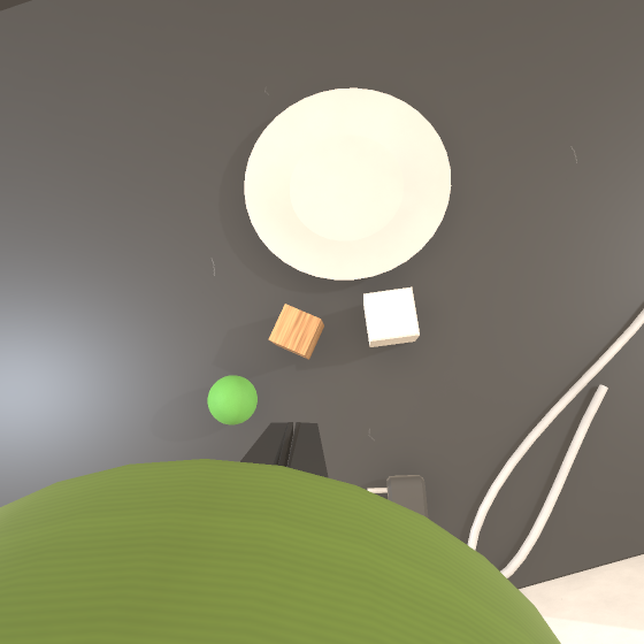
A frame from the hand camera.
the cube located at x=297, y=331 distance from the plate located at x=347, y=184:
159 millimeters
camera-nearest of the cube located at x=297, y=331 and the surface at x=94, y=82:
the cube located at x=297, y=331
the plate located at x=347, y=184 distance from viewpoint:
452 millimeters
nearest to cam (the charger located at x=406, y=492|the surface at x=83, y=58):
the charger located at x=406, y=492
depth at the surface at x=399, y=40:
480 millimeters
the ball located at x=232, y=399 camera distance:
385 millimeters
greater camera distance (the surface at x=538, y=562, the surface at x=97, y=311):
the surface at x=97, y=311
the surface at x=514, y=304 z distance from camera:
420 millimeters
